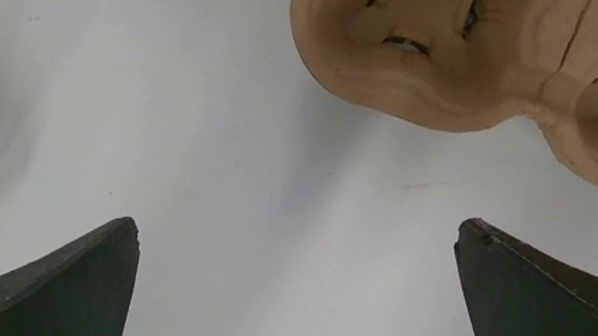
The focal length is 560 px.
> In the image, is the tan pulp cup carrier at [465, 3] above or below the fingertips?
above
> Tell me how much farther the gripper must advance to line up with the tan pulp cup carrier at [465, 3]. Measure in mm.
131 mm
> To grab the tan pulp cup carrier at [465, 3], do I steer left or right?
right
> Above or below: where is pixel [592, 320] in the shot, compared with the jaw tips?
below
